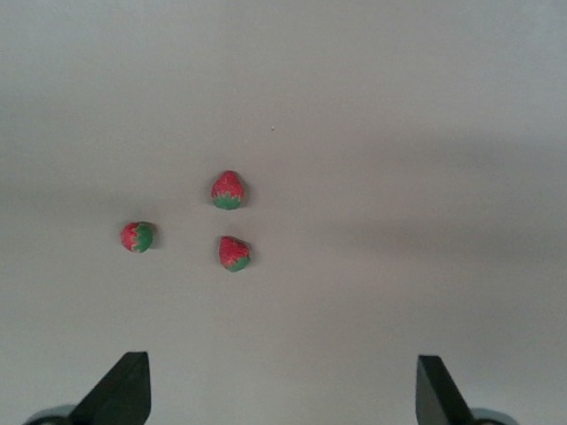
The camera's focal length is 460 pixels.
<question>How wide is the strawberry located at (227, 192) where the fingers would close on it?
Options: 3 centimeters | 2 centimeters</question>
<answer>3 centimeters</answer>
